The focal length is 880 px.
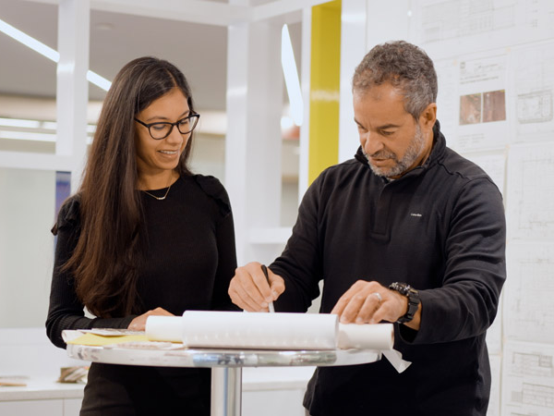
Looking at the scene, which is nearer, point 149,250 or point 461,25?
point 149,250

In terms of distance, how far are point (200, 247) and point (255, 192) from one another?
6.78ft

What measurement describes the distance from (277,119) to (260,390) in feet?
4.42

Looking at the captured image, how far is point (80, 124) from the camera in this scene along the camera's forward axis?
12.4 ft

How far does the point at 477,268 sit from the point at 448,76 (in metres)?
1.48

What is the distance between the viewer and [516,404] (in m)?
2.75

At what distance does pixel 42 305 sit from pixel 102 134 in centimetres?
731

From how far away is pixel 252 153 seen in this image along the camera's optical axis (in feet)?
13.6

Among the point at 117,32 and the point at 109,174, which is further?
the point at 117,32

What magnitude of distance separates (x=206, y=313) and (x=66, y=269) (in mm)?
671

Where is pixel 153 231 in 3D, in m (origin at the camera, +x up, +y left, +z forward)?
(-0.06, 0.29, 2.07)

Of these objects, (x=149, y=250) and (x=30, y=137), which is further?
(x=30, y=137)

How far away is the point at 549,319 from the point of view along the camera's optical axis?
2.65 metres

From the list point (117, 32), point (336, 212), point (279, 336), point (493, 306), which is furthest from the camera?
point (117, 32)

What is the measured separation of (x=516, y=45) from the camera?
2803mm

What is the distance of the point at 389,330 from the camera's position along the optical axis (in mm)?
1422

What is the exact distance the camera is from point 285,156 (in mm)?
10860

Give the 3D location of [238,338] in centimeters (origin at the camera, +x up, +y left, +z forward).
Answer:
(-21, 6, 139)

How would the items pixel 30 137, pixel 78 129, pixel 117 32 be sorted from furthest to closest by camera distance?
pixel 30 137
pixel 117 32
pixel 78 129

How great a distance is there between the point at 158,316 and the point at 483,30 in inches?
72.3

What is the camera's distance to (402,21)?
3263mm

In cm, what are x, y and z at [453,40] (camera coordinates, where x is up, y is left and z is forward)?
(58, -61, 303)

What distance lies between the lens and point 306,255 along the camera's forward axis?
6.56ft
